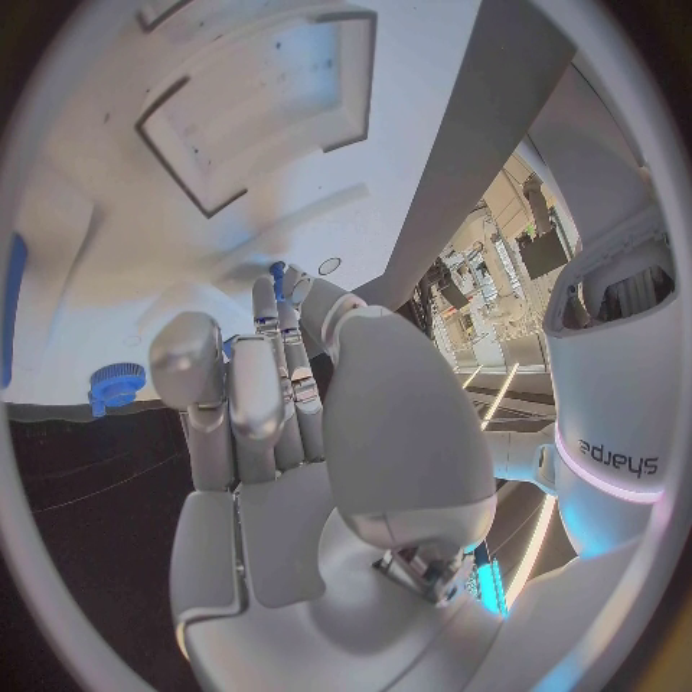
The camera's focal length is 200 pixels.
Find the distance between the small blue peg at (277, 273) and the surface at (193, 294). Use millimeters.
59 millimeters
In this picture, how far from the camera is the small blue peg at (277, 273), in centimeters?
12.5 centimeters
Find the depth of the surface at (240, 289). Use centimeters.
13.1 centimeters
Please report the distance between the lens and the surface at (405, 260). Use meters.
0.270 meters
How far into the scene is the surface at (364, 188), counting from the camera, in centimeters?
10.9 centimeters
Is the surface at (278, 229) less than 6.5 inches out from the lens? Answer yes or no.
yes
